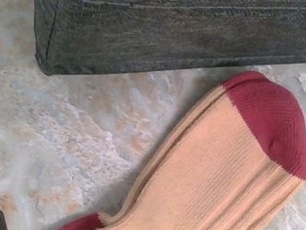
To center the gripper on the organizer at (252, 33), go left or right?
The answer is right.

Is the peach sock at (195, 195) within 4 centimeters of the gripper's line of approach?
No

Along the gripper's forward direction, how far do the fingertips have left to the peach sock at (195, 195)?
It's 10.0 centimeters.

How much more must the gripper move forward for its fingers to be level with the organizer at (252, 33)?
9.9 centimeters ahead.

